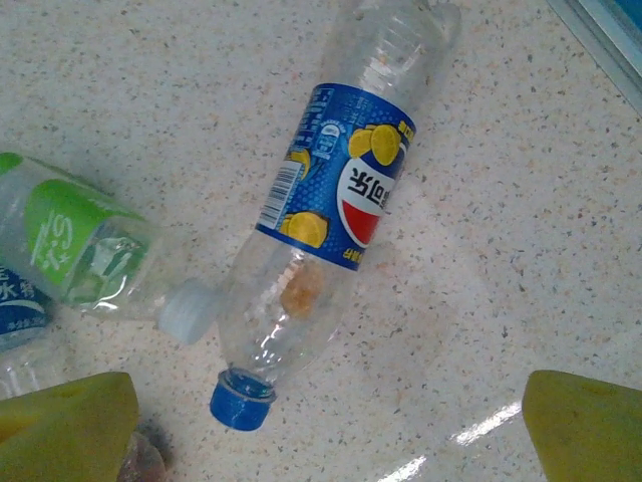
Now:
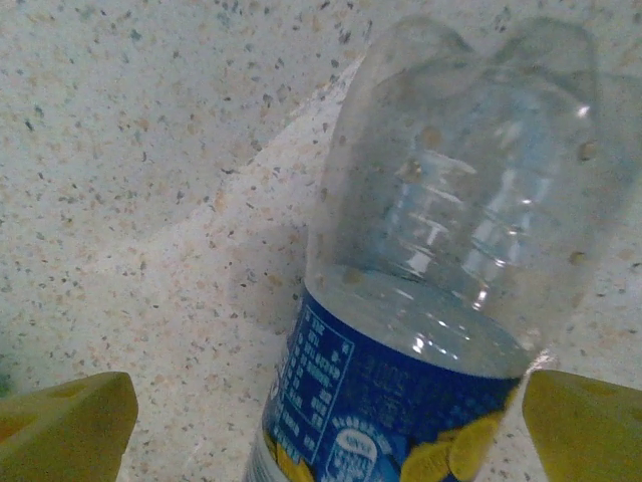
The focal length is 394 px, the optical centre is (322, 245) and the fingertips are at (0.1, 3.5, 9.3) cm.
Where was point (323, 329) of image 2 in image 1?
[321, 91]
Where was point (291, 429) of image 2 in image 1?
[300, 140]
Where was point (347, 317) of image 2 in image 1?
[331, 80]
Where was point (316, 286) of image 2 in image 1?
[319, 81]
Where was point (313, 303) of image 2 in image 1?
[317, 86]
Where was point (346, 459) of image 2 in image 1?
[325, 139]
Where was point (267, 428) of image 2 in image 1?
[288, 153]
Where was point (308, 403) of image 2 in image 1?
[310, 123]
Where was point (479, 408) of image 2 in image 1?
[385, 118]
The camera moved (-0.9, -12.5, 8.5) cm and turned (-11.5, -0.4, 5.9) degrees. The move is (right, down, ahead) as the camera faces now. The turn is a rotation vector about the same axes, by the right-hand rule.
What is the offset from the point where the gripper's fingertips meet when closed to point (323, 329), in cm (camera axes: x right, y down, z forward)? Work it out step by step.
Match in image 1: (321, 91)
Lens distortion: small
Without the rotation = (321, 91) rotated by (11.5, 0.4, -5.9) degrees = (302, -8)
Shift in y = -8 − 329 = -337 px
Pixels from centre = -8 − 245 = -253 px
Depth = (focal length × move down − pixels from centre × move ahead) ÷ shift = (394 × (-12.5) − (-253) × 8.5) ÷ (-337) = (-4925 − (-2150.5)) ÷ (-337) = -2774.5 ÷ (-337) = 8.2 cm
Right of the camera = (x − centre x) × depth ÷ focal length = (323 − 322) × 8.2 ÷ 394 = 0.0 cm
Down from the camera = (y − centre y) × depth ÷ focal length = (329 − 245) × 8.2 ÷ 394 = 1.7 cm
Offset = (right, down, depth) − fingertips = (0.0, 1.7, 8.2) − (0.1, 3.5, 9.3) = (-0.1, -1.8, -1.1) cm
Would the fingertips close on that exact spot? no
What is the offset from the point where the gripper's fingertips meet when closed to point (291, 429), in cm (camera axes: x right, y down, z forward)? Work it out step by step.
Match in image 1: (300, 140)
Lens distortion: small
Without the rotation = (300, 140) rotated by (11.5, 0.4, -5.9) degrees = (285, 52)
Shift in y = 52 − 429 = -377 px
Pixels from centre = 52 − 245 = -193 px
Depth = (focal length × move down − pixels from centre × move ahead) ÷ shift = (394 × (-12.5) − (-193) × 8.5) ÷ (-377) = (-4925 − (-1640.5)) ÷ (-377) = -3284.5 ÷ (-377) = 8.7 cm
Right of the camera = (x − centre x) × depth ÷ focal length = (291 − 322) × 8.7 ÷ 394 = -0.7 cm
Down from the camera = (y − centre y) × depth ÷ focal length = (429 − 245) × 8.7 ÷ 394 = 4.1 cm
Offset = (right, down, depth) − fingertips = (-0.7, 4.1, 8.7) − (0.1, 3.5, 9.3) = (-0.8, 0.6, -0.6) cm
Would the fingertips close on that exact spot? yes
